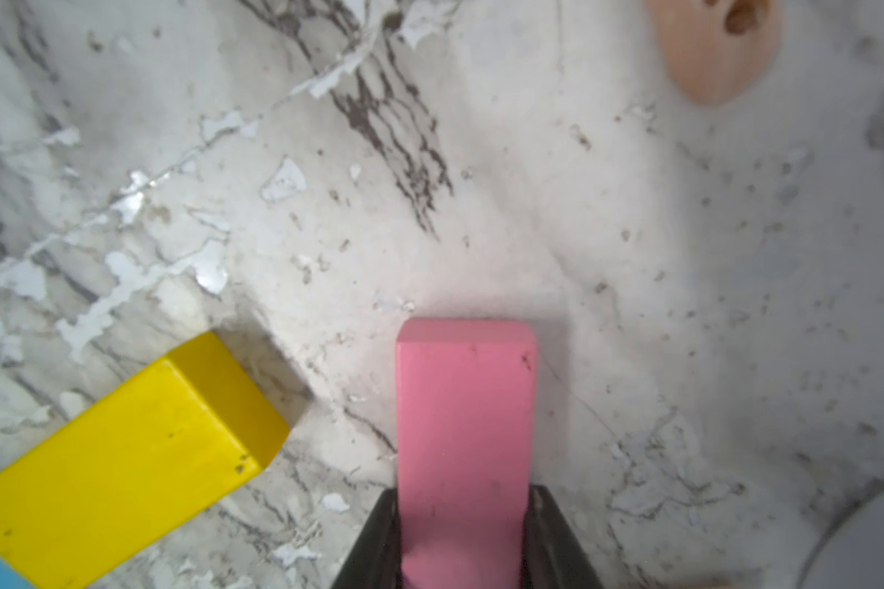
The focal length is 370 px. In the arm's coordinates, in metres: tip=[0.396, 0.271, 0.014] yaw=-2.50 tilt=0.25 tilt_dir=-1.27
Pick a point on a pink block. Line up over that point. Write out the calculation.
Pink block: pixel (467, 431)
Where the gripper would land: (456, 513)
Gap right in the image ≈ 0.002 m
Gap up in the image ≈ 0.027 m
Image right, in the arm's axes = (cos(yaw), sin(yaw)) = (cos(-2.50), sin(-2.50)) = (-0.801, -0.598)
Image up, in the arm's axes = (-sin(yaw), cos(yaw)) = (0.598, -0.801)
Move = gap right × image right + gap up × image up = 0.002 × (-0.801, -0.598) + 0.027 × (0.598, -0.801) = (0.015, -0.023) m
Goal = tip + move = (0.396, 0.271) + (0.015, -0.023) = (0.411, 0.248) m
Distance to move = √(0.015² + (-0.023)²) = 0.027 m
Already lined up (within 0.02 m)? 0.027 ≥ 0.02, so no
